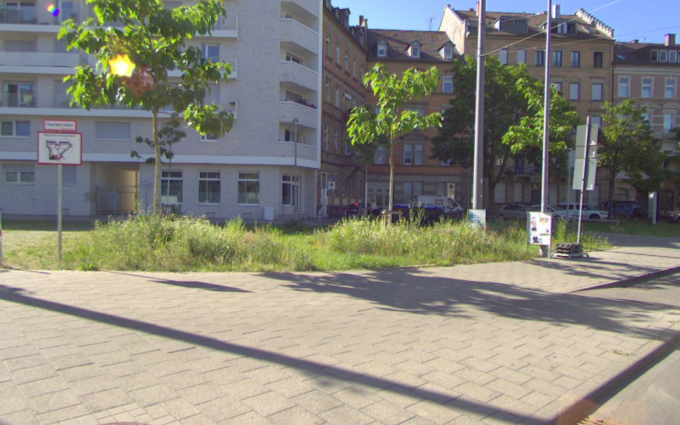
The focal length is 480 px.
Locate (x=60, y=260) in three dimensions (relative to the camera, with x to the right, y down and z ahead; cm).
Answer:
(-512, 86, 840)

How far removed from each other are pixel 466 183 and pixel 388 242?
4124cm

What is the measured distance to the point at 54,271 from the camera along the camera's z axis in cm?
761

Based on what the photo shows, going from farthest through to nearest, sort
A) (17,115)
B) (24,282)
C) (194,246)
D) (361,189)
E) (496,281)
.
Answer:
(361,189) → (17,115) → (194,246) → (496,281) → (24,282)

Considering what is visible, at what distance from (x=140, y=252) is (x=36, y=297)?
3.74 m

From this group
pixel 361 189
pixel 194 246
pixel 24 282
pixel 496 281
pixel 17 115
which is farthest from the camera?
pixel 361 189

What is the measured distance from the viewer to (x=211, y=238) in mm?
10208

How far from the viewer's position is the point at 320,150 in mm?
37166

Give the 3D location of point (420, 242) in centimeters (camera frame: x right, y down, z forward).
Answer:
(201, 73, 1243)

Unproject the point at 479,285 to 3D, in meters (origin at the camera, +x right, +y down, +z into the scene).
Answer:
(2.40, 1.21, 8.55)

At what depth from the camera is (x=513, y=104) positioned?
32.5 meters

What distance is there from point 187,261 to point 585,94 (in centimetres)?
5373

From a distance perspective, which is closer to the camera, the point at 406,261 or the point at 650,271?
the point at 406,261

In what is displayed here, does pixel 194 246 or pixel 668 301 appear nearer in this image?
pixel 668 301

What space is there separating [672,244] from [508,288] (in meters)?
14.9

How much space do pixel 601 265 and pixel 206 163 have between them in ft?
89.1

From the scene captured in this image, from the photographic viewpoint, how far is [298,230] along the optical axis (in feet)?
57.8

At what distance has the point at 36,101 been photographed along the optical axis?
31671mm

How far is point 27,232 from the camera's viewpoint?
15.5m

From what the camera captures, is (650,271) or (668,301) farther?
(650,271)

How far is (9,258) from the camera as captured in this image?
8.66 m

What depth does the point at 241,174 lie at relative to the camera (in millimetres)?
34307

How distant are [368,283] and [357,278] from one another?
1.38 feet
